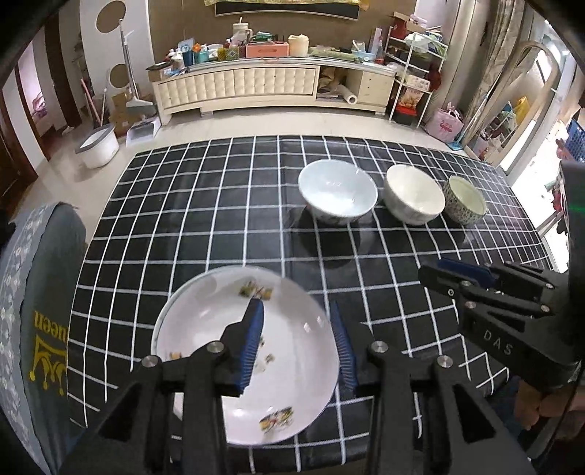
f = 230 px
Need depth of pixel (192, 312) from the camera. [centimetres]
21.5
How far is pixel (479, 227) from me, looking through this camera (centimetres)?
36.6
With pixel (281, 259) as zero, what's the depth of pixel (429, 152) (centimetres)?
19.9
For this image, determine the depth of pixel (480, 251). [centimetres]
33.3
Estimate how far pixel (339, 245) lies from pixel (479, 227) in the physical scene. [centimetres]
34.5
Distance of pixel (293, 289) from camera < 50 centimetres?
Yep.
